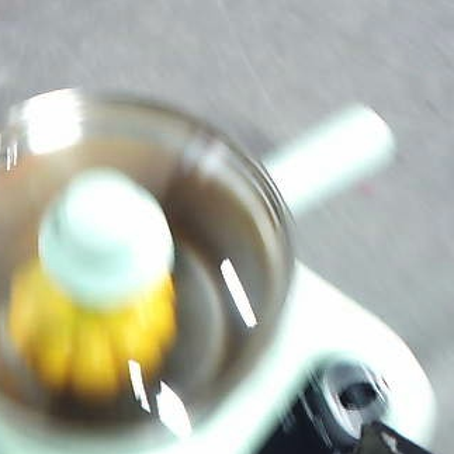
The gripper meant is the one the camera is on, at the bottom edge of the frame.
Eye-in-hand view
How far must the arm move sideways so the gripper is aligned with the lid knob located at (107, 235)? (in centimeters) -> 2.3 cm left.
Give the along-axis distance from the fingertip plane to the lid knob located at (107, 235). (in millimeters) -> 105 mm.
